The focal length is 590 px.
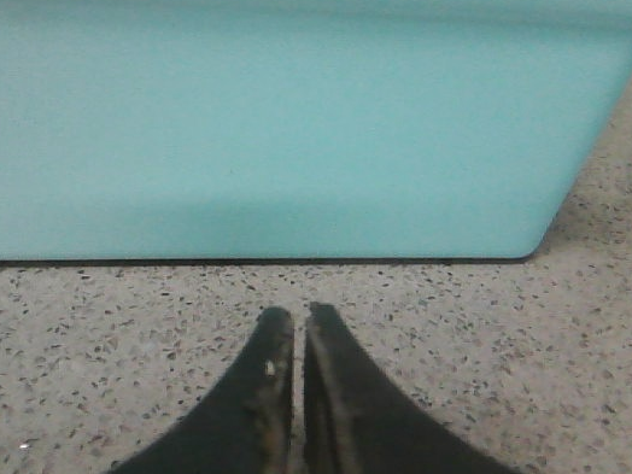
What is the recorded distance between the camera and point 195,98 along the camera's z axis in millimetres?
156

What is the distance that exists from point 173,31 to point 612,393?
158 millimetres

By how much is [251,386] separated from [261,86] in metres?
0.097

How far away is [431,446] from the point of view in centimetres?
6.7

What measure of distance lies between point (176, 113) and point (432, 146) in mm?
75

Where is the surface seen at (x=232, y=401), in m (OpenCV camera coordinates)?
(-0.011, 0.021, 0.077)

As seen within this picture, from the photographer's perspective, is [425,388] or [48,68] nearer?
[48,68]

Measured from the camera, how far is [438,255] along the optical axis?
0.692 ft

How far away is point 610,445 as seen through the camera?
0.165 m

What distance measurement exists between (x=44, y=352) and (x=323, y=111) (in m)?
0.103

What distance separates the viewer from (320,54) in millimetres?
153

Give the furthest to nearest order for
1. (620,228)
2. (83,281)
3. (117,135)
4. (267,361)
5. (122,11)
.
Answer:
(620,228)
(83,281)
(117,135)
(122,11)
(267,361)

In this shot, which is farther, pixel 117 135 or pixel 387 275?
pixel 387 275

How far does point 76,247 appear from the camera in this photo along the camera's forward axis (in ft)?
0.612

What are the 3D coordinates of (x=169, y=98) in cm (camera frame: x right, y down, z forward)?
(-3.9, -3.7, 15.5)

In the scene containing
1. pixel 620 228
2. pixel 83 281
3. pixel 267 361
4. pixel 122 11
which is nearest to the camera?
pixel 267 361

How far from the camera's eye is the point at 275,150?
17.1 centimetres

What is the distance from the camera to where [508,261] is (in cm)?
22.2

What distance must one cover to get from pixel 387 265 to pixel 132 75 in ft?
0.356

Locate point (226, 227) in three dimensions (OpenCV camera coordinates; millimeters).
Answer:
(-29, -3, 189)

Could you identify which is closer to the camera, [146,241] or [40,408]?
[40,408]

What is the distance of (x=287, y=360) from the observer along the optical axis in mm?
92
